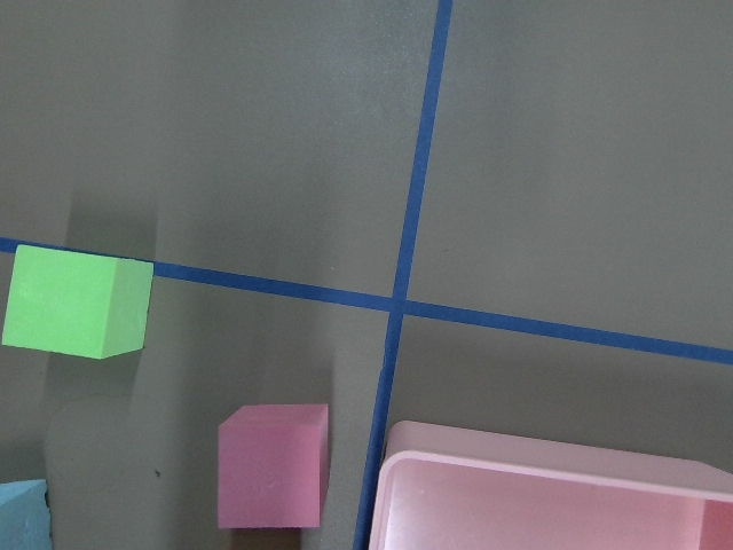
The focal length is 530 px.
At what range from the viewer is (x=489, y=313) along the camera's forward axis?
0.38 m

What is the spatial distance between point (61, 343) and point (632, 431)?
383 mm

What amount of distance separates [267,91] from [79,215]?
16.1 cm

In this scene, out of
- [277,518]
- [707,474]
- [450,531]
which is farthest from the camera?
[450,531]

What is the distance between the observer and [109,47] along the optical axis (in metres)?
0.38

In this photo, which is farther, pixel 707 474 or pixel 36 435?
pixel 36 435

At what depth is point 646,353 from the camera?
14.83 inches

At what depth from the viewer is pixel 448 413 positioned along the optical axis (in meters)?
0.38

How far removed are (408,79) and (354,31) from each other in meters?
0.05

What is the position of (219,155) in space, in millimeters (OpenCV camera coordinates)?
(-106, -84, 379)

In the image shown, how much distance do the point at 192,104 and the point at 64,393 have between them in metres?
0.23

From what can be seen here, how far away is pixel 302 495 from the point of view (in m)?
0.31

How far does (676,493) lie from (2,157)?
1.568 feet

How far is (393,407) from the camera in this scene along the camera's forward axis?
14.78 inches

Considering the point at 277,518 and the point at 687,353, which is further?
the point at 687,353

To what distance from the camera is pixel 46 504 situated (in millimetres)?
369

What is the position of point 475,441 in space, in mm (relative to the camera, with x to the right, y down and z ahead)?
(68, 105, 328)

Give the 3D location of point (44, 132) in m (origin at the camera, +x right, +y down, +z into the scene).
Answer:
(-0.232, -0.101, 0.378)

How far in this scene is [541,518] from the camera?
37.2 cm

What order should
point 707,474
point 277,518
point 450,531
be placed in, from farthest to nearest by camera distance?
point 450,531 → point 707,474 → point 277,518

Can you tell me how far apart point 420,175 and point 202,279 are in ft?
0.57

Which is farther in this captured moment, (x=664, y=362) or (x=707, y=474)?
(x=664, y=362)

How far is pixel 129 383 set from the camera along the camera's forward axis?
375mm
